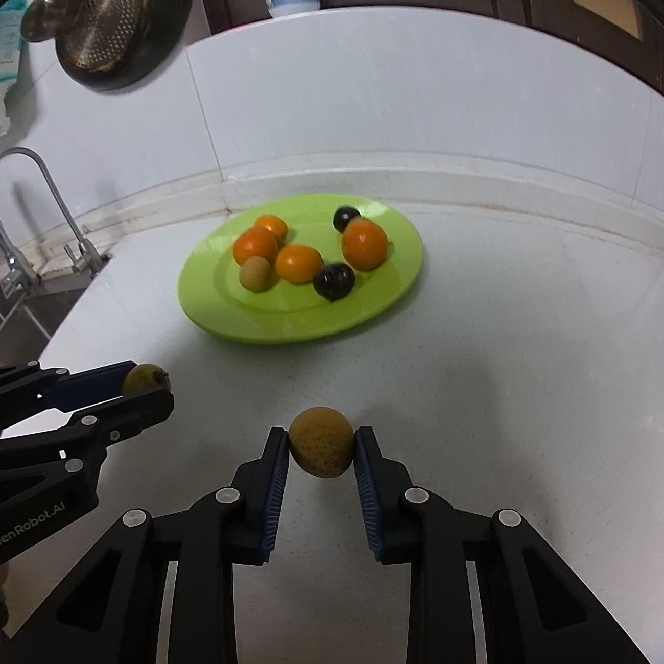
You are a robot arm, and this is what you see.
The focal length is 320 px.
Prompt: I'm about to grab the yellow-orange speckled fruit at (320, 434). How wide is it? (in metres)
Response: about 0.024 metres

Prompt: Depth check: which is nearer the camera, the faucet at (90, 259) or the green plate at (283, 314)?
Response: the green plate

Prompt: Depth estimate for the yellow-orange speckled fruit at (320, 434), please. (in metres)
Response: about 0.108 metres

